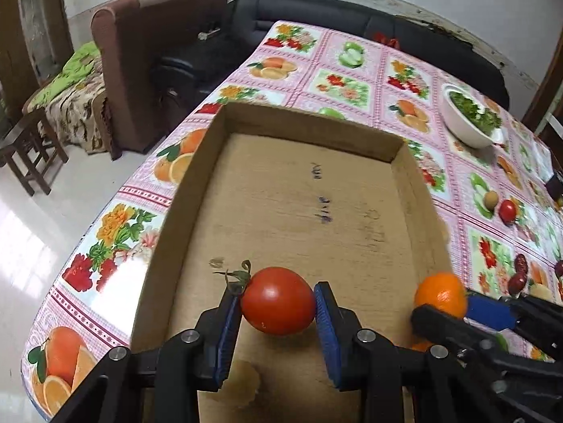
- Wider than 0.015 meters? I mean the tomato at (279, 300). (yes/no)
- Yes.
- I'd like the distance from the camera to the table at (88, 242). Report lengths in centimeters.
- 17.1 centimeters.
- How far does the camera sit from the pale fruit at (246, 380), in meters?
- 0.111 meters.
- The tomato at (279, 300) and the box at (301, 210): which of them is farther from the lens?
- The box.
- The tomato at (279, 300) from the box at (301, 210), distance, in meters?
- 0.118 meters.
